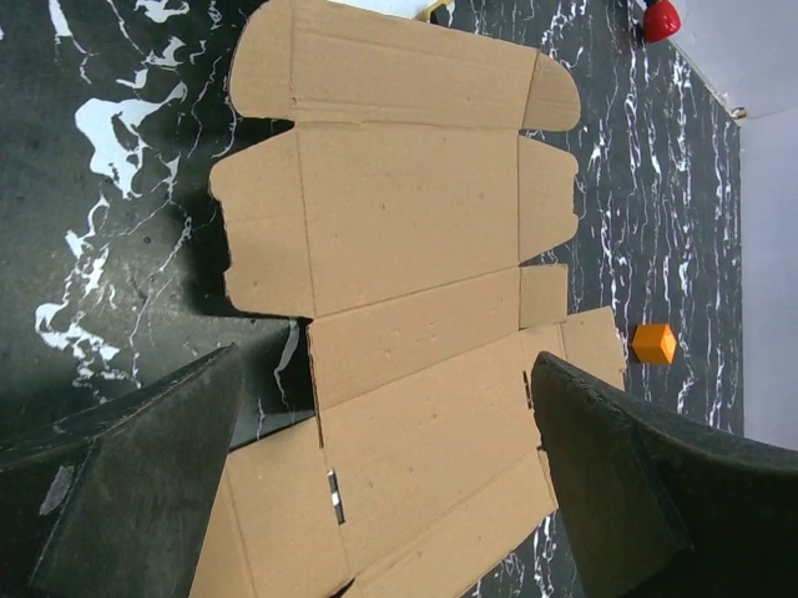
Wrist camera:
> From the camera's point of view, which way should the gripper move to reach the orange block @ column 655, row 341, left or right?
right
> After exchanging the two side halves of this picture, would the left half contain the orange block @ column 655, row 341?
yes
